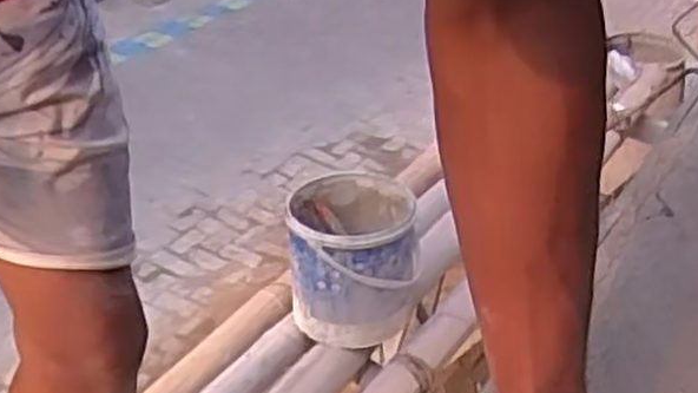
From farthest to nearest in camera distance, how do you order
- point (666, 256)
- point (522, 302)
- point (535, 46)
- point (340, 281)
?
point (340, 281)
point (666, 256)
point (522, 302)
point (535, 46)

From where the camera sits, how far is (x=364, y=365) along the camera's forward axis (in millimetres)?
1268

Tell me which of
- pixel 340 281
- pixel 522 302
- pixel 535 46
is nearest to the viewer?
pixel 535 46

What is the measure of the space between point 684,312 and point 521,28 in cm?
35.6

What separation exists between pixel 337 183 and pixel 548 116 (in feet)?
2.93

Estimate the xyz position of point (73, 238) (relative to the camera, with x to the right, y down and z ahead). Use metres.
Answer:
(-0.181, 0.028, 0.606)

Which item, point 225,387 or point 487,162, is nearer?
point 487,162

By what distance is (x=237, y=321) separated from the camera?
1.30 m

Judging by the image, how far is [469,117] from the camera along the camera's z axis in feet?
1.31

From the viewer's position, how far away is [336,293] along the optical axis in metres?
1.18

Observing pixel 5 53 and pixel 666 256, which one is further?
pixel 666 256

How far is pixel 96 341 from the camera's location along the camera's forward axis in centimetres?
63.1

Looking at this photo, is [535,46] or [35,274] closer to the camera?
[535,46]

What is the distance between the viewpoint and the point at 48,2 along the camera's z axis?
583 millimetres

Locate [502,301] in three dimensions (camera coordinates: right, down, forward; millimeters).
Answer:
(74, 50, 429)

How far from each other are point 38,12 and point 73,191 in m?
0.12

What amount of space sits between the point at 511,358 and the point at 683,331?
24.5 cm

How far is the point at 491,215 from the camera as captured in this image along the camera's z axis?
41.4cm

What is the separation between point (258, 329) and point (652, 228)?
0.68 meters

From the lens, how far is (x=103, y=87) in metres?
0.61

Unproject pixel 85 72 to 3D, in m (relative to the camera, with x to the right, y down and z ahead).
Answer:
(-0.171, -0.080, 0.602)

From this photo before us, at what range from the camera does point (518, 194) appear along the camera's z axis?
0.40m

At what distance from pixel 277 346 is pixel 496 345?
83.6 cm
